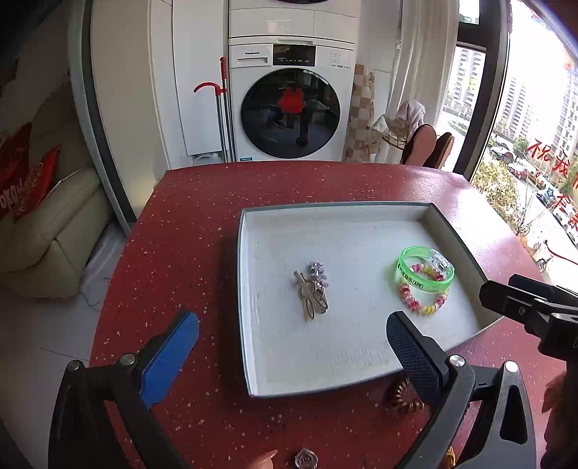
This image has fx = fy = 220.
Please report the distance between the lens and the point at (180, 73). Reply in plain English.
Answer:
Looks like 772 millimetres.
Is the point at (350, 112) less than 800 millimetres away from where the picture was taken? True or false?
Answer:
False
Checking: how far is the point at (469, 193) from my camera right now? Reply in plain English.
Answer:
I'd estimate 421 millimetres.
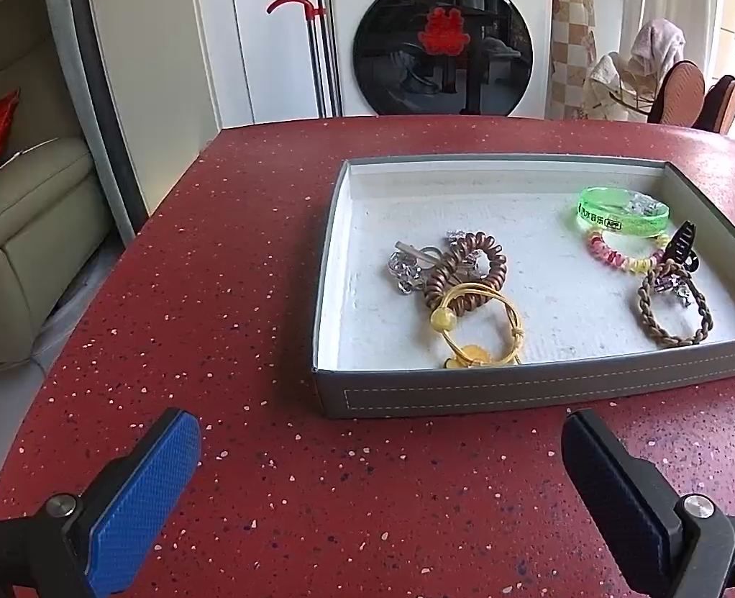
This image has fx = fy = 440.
Please report the distance between the lens and the point at (122, 173). Reply in plain English.
Answer:
Looks like 983 millimetres.
Is the point at (620, 409) less than 100 millimetres away from where the picture was taken? True or false?
Answer:
False
Checking: how far is the point at (396, 256) from my camera right now? Reply in plain English.
Answer:
I'd estimate 282 millimetres.
